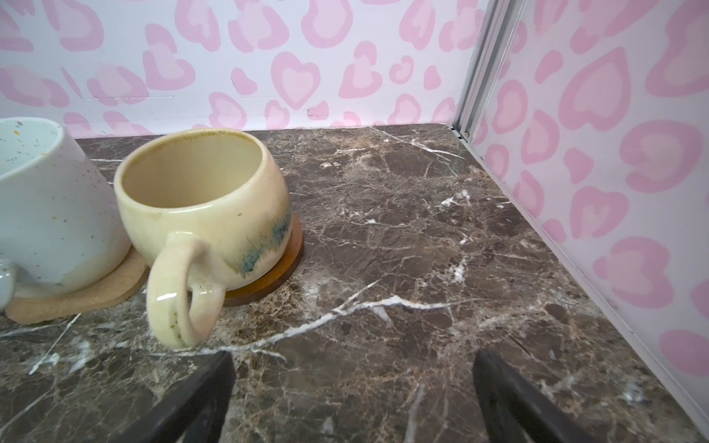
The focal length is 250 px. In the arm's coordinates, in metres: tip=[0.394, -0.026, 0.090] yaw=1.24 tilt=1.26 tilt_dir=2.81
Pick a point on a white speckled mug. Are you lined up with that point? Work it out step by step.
White speckled mug: pixel (65, 242)
Spot straight below the gripper: (348, 412)
Error right in the image ≈ -0.188 m
Error up in the image ≈ 0.079 m
Image right, in the arm's axes = (cos(yaw), sin(yaw)) = (cos(1.24), sin(1.24)) = (0.325, 0.946)
Image up, in the arm's axes = (-sin(yaw), cos(yaw)) = (-0.946, 0.325)
Move = error right × image right + error up × image up = -0.188 × (0.325, 0.946) + 0.079 × (-0.946, 0.325) = (-0.136, -0.152) m
Target = tip + move = (0.394, -0.026) + (-0.136, -0.152) = (0.258, -0.178) m
Distance to move = √((-0.136)² + (-0.152)²) = 0.204 m
Lined up (within 0.02 m)? 0.204 ≥ 0.02, so no
